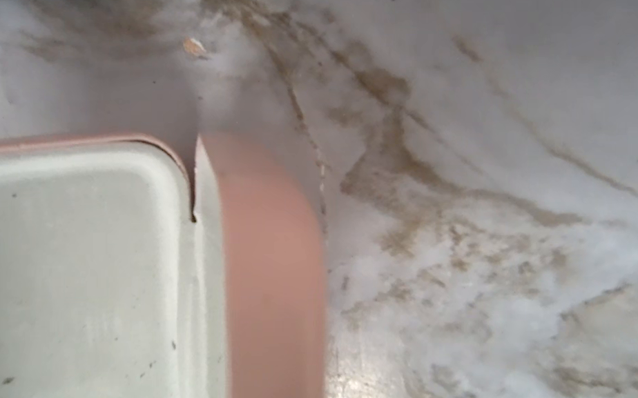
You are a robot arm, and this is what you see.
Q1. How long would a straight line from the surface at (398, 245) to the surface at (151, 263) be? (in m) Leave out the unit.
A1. 0.067

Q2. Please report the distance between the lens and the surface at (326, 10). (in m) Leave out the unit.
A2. 0.117

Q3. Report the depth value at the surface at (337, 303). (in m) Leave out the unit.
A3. 0.136

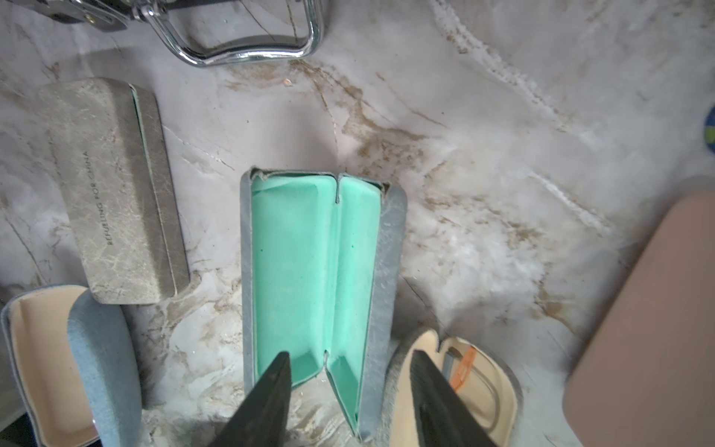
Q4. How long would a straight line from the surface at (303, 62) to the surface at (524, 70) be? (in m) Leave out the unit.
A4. 0.148

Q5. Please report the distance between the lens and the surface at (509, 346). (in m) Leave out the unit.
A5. 0.204

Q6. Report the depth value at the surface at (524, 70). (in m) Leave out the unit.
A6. 0.162

